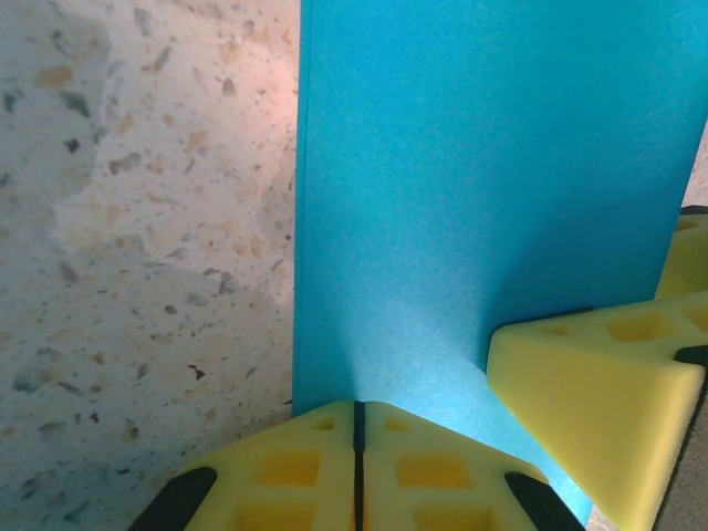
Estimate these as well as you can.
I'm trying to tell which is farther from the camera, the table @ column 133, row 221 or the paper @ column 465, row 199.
paper
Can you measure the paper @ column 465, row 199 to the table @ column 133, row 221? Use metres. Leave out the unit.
0.061
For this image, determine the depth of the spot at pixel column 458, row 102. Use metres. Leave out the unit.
0.081
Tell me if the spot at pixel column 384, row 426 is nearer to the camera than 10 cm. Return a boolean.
true
